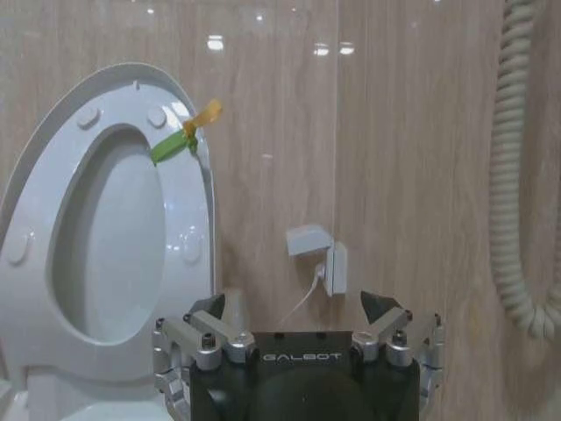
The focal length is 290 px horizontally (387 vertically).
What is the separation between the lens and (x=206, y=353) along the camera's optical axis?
4.82 inches

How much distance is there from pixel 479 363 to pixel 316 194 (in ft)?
2.067

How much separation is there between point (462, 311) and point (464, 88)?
0.184m

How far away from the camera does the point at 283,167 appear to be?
0.872 meters

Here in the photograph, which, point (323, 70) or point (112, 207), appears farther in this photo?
point (323, 70)

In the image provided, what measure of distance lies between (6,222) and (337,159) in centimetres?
75.2

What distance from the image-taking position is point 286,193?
2.877ft

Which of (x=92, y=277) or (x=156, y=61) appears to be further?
(x=156, y=61)

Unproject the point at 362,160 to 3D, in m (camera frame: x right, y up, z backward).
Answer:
(0.177, 0.088, -0.633)

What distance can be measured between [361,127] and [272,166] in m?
0.312

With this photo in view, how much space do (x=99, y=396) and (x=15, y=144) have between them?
656mm

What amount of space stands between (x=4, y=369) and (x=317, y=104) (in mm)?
842

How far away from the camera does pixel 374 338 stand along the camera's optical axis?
13.5cm

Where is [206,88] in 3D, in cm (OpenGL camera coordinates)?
(-22.6, 27.7, -83.8)

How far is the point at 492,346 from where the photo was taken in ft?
0.866

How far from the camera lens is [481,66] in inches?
11.25

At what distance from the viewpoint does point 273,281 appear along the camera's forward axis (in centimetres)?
88.4

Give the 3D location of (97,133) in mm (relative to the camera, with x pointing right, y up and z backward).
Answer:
(-357, 115, -544)

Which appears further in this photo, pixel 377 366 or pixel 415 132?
pixel 415 132

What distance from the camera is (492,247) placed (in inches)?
8.38

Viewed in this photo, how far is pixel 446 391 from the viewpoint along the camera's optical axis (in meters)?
0.325

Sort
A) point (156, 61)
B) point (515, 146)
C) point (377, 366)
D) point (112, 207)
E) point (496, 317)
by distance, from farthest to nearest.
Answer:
point (156, 61)
point (112, 207)
point (496, 317)
point (515, 146)
point (377, 366)

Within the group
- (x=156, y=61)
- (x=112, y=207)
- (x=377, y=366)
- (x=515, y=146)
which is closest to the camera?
(x=377, y=366)
